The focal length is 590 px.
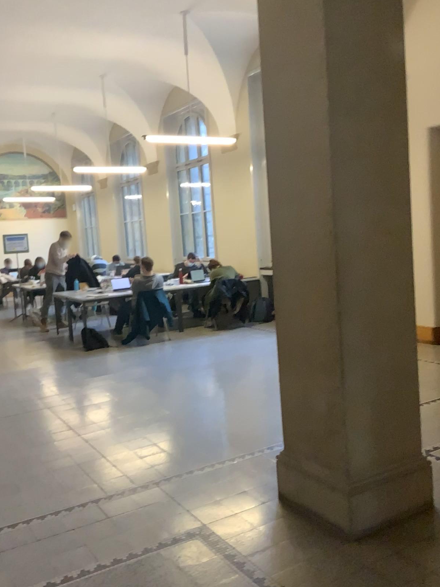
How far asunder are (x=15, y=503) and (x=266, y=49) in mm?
2971

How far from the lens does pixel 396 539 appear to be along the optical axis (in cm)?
290

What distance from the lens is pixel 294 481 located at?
129 inches

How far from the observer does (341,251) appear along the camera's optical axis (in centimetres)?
289

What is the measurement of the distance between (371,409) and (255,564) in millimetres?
935

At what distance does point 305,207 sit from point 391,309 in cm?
69

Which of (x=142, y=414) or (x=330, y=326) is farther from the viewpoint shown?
(x=142, y=414)

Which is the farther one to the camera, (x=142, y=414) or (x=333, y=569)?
(x=142, y=414)

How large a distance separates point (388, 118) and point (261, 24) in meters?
0.91

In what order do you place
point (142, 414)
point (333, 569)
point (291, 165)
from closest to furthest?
1. point (333, 569)
2. point (291, 165)
3. point (142, 414)

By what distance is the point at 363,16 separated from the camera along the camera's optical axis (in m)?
2.81

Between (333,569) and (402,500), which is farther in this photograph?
(402,500)

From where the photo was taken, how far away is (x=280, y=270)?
3.24 m

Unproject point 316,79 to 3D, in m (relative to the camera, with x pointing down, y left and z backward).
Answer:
(-1.04, -0.47, -2.85)

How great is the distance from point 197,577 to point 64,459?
1734 mm

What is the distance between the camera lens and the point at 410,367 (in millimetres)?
3159

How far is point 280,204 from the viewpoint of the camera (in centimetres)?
313

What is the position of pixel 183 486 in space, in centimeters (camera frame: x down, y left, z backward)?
(116, 22, -358)

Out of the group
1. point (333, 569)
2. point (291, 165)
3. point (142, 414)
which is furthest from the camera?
point (142, 414)

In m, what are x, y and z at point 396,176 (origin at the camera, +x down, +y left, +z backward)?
(-0.59, -0.90, -2.99)

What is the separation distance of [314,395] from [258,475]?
803 mm

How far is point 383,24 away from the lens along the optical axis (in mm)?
2861

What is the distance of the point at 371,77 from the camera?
285 cm
